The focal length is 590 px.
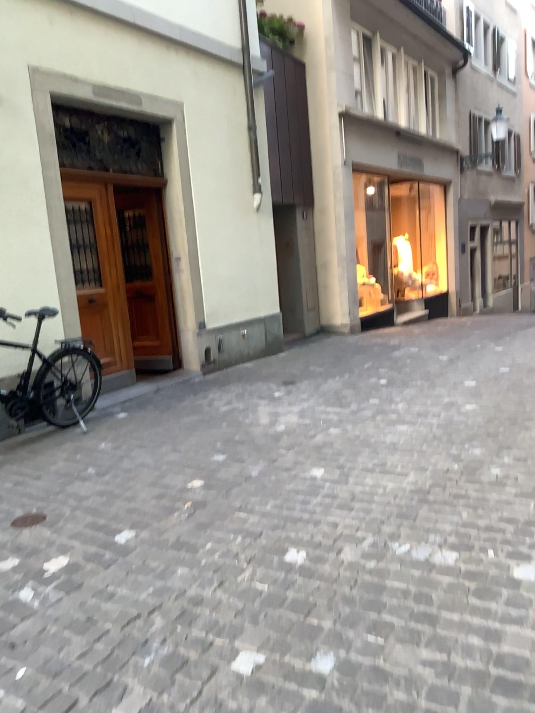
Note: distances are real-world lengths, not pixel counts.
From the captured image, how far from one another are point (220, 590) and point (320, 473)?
1327 millimetres

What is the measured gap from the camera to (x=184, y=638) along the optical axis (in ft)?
7.06

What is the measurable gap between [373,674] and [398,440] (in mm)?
2389

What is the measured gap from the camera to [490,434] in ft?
13.1

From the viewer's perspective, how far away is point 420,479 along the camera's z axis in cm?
338

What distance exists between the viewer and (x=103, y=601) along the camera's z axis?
244 cm

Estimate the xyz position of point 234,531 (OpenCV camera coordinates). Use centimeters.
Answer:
(-16, 92, 296)

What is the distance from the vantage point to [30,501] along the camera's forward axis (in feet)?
11.6

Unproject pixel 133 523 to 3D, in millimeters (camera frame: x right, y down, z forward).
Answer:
(-703, 929, 3145)

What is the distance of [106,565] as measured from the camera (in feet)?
8.99

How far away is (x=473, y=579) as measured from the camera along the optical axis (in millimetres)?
2309

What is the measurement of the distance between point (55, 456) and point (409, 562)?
109 inches

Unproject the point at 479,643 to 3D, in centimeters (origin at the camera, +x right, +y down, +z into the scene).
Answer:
(70, 97, 195)

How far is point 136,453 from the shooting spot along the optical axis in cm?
422

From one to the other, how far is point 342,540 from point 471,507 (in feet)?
2.27

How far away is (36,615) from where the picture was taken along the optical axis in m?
2.39

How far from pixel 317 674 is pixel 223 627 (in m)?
0.45
